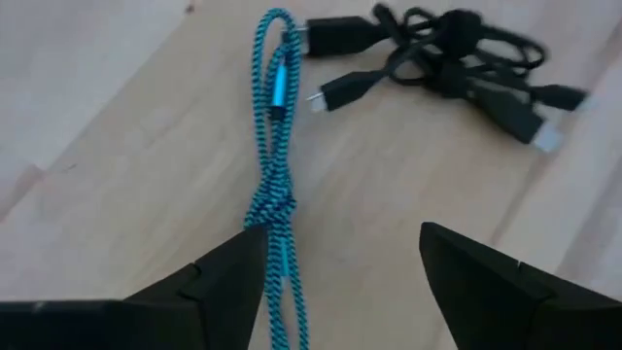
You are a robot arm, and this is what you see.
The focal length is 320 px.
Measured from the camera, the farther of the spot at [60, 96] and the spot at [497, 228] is the spot at [497, 228].
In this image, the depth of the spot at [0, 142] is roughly 12.4 cm.
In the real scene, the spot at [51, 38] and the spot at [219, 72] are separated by 6.8 cm, point to point.
